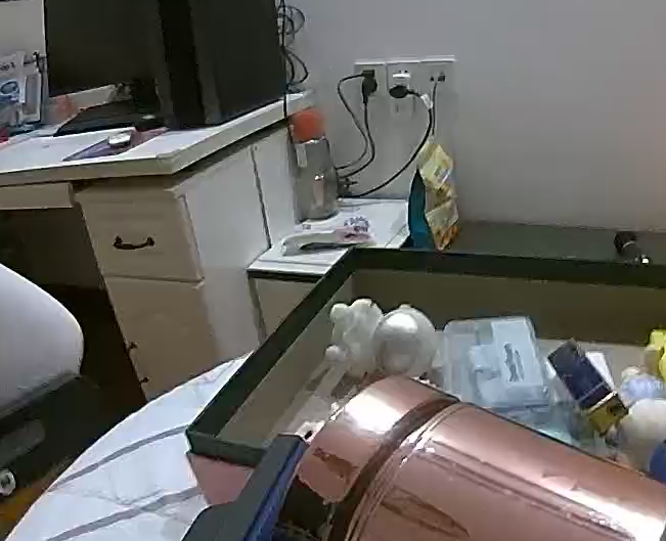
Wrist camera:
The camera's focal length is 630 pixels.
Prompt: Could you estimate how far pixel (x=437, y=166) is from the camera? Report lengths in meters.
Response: 1.31 m

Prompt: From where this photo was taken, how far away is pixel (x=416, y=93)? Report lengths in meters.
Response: 1.37 m

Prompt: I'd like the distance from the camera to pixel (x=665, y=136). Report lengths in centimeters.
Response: 117 cm

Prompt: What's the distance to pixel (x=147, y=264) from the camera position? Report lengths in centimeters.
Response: 123 cm

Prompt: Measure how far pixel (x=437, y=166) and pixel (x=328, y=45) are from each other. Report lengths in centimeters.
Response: 41 cm

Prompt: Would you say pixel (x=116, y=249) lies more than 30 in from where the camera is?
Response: yep

